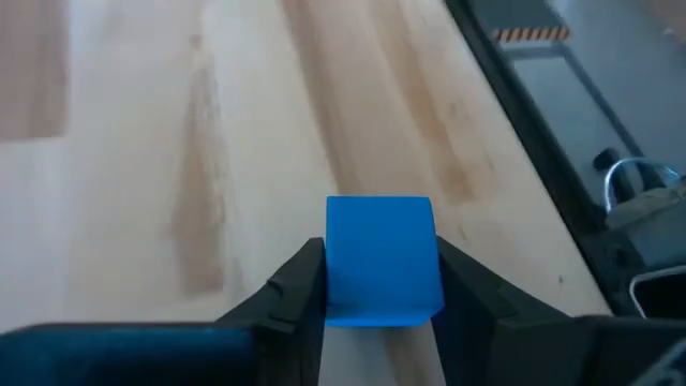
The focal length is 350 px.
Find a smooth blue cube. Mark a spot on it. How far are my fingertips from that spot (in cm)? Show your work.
Where the fingertips would meet: at (377, 256), depth ~ 11.0 cm
Smooth blue cube: at (384, 285), depth ~ 8.6 cm
Forward = object depth - fingertip depth = 8.6 - 11.0 = -2.4 cm
Right of the fingertips ~ 0.0 cm
Down from the fingertips ~ 0.3 cm
Total distance = sqrt(forward**2 + right**2 + down**2) = sqrt((-2.4)**2 + 0.0**2 + 0.3**2) = 2.4 cm
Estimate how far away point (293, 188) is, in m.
0.129
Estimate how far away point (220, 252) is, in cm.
11.4
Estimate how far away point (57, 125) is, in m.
0.120
